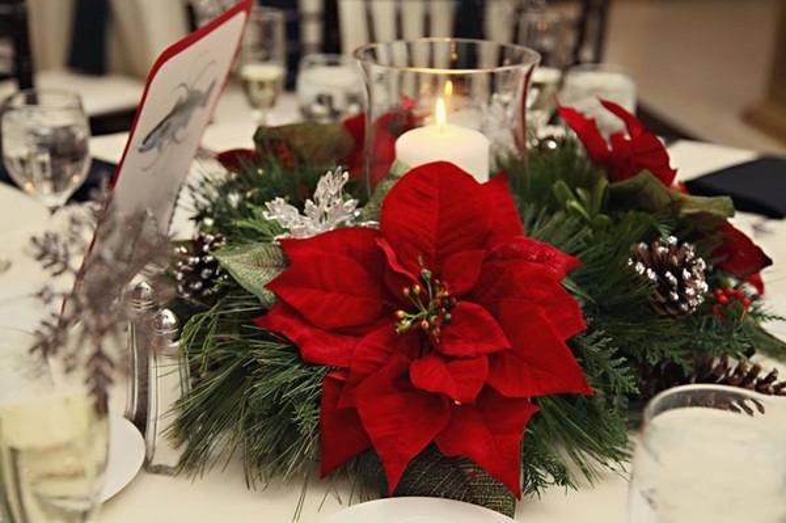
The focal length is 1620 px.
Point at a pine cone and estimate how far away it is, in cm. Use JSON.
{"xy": [672, 275], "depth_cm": 125.5}
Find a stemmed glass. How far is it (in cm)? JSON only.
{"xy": [262, 60], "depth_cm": 216.6}
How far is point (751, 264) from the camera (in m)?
1.338
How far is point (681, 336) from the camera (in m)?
1.261
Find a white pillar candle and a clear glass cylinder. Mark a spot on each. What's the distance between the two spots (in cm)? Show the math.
White pillar candle: pixel (446, 146), depth ~ 133.6 cm
Clear glass cylinder: pixel (452, 87), depth ~ 136.9 cm
Offset in the image plane ~ 5.3 cm
Depth offset = 136.9 - 133.6 = 3.3 cm
Straight-line distance = sqrt(offset in the image plane**2 + depth offset**2) = sqrt(5.3**2 + 3.3**2) = 6.2 cm
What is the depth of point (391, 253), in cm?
117.8
